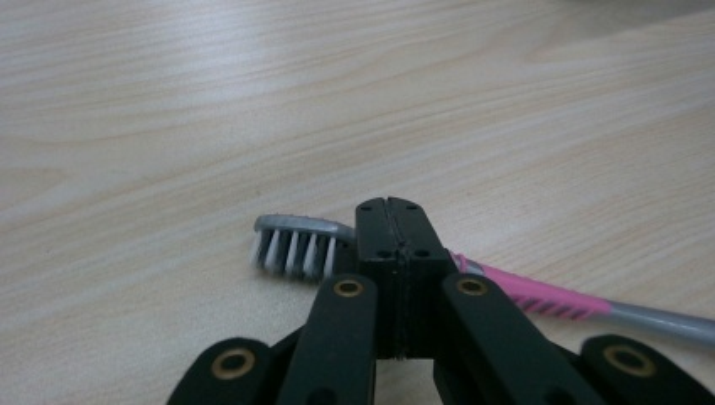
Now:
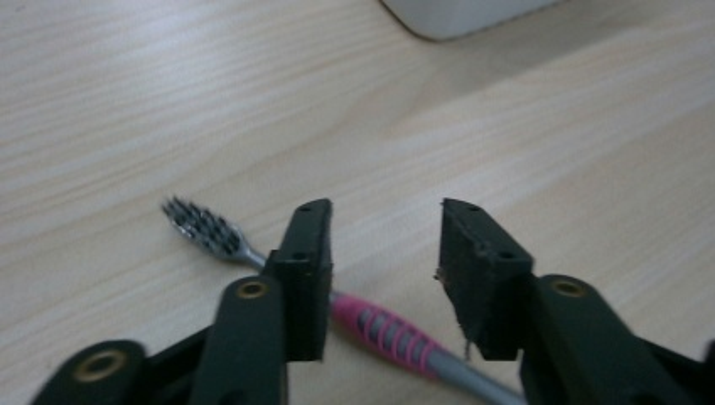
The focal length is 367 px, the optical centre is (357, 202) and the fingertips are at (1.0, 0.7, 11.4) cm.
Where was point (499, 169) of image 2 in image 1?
[636, 95]
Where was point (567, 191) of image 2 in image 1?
[704, 118]
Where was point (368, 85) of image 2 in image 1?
[504, 21]
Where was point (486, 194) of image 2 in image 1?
[625, 113]
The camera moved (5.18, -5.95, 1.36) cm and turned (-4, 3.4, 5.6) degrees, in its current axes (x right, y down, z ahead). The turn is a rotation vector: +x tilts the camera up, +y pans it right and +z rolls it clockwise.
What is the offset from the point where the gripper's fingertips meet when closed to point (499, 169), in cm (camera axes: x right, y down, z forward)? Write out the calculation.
Same point in image 1: (636, 95)
Lens distortion: small
Without the rotation = (636, 95) rotated by (4, -3.4, -5.6) degrees = (597, 46)
Shift in y = 46 − 169 = -123 px
Pixels from centre = 46 − 202 = -156 px
Depth = (focal length × move down − pixels from centre × move ahead) ÷ shift = (367 × (-5.95) − (-156) × 1.36) ÷ (-123) = (-2183.65 − (-212.16)) ÷ (-123) = -1971.49 ÷ (-123) = 16.0 cm
Right of the camera = (x − centre x) × depth ÷ focal length = (499 − 357) × 16.0 ÷ 367 = 6.2 cm
Down from the camera = (y − centre y) × depth ÷ focal length = (169 − 202) × 16.0 ÷ 367 = -1.4 cm
Offset = (right, down, depth) − fingertips = (6.2, -1.4, 16.0) − (1.0, 0.7, 11.4) = (5.2, -2.1, 4.6) cm
Would closing now pinch that exact spot? no
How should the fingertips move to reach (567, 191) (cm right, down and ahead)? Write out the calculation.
Same point in image 1: (704, 118)
Lens distortion: small
Without the rotation = (704, 118) rotated by (4, -3.4, -5.6) degrees = (661, 64)
Shift in y = 64 − 191 = -127 px
Pixels from centre = 64 − 202 = -138 px
Depth = (focal length × move down − pixels from centre × move ahead) ÷ shift = (367 × (-5.95) − (-138) × 1.36) ÷ (-127) = (-2183.65 − (-187.68)) ÷ (-127) = -1995.97 ÷ (-127) = 15.7 cm
Right of the camera = (x − centre x) × depth ÷ focal length = (567 − 357) × 15.7 ÷ 367 = 9.0 cm
Down from the camera = (y − centre y) × depth ÷ focal length = (191 − 202) × 15.7 ÷ 367 = -0.5 cm
Offset = (right, down, depth) − fingertips = (9.0, -0.5, 15.7) − (1.0, 0.7, 11.4) = (8.0, -1.2, 4.3) cm
Would closing now pinch that exact spot? no
